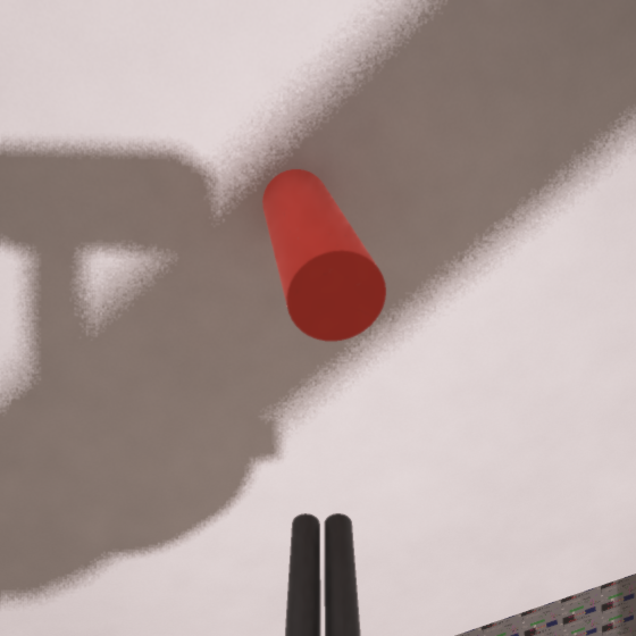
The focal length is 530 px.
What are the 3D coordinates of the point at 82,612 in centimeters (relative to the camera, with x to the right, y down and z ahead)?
(-10.0, 12.5, 22.6)

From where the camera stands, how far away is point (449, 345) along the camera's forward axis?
0.623ft

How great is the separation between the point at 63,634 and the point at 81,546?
56 millimetres

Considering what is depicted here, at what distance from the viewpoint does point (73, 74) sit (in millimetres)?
131

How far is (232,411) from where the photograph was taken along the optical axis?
18.8cm

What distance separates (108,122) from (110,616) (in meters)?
0.20

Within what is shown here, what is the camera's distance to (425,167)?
15.7 centimetres

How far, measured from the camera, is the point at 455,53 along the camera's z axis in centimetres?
14.3

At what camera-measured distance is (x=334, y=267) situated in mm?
99

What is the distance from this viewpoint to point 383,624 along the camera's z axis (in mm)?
267

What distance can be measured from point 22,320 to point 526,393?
0.585 feet

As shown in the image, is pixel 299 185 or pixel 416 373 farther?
pixel 416 373

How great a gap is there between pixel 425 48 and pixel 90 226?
103 millimetres

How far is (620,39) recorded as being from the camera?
14.8 cm

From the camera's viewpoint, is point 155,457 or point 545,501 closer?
point 155,457

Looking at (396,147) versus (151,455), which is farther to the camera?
(151,455)

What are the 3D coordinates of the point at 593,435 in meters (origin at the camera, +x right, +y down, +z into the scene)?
(0.116, 0.050, 0.225)
